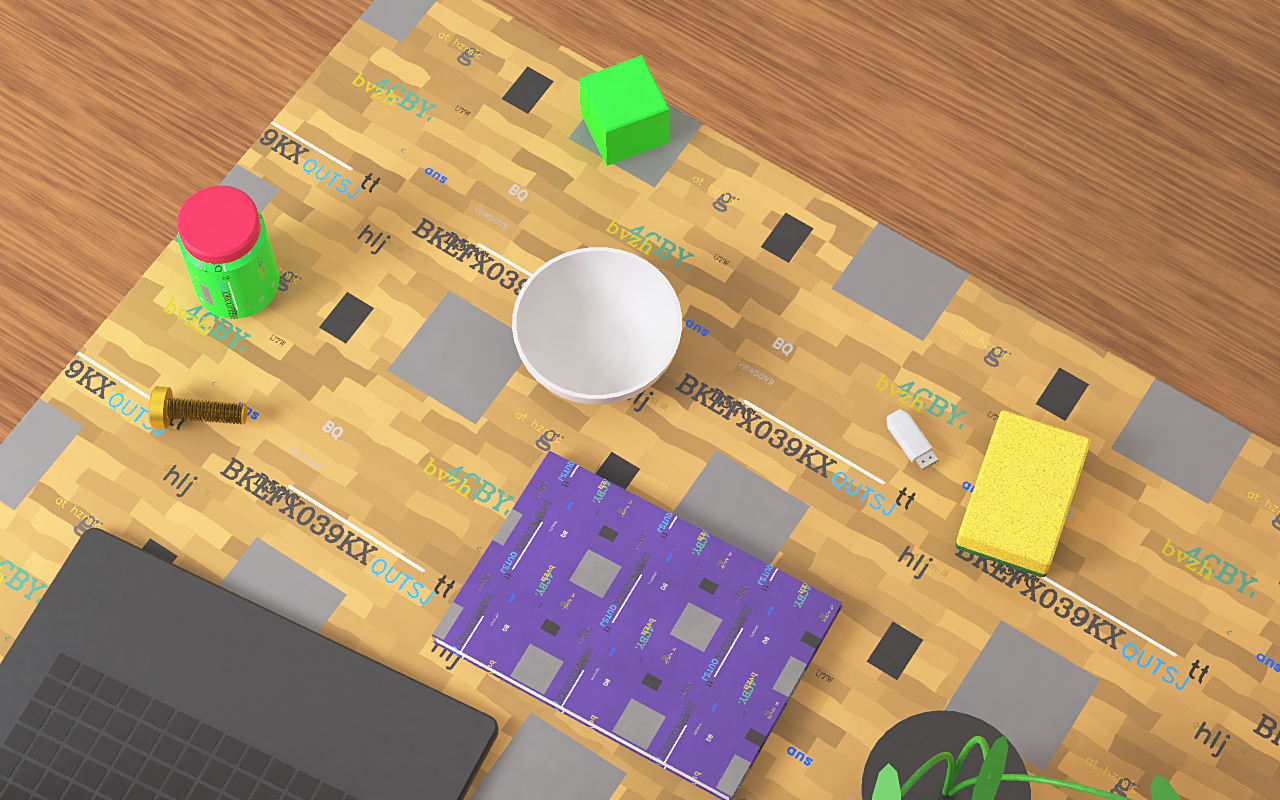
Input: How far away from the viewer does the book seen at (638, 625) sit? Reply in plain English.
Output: Close to 1.76 meters.
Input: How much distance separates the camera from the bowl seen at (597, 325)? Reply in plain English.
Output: Its depth is about 1.87 meters.
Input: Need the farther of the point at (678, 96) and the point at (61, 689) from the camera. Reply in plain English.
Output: The point at (678, 96) is more distant.
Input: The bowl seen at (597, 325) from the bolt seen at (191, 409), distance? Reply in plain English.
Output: Straight line: 0.30 meters.
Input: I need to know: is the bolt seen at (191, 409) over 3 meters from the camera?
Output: No.
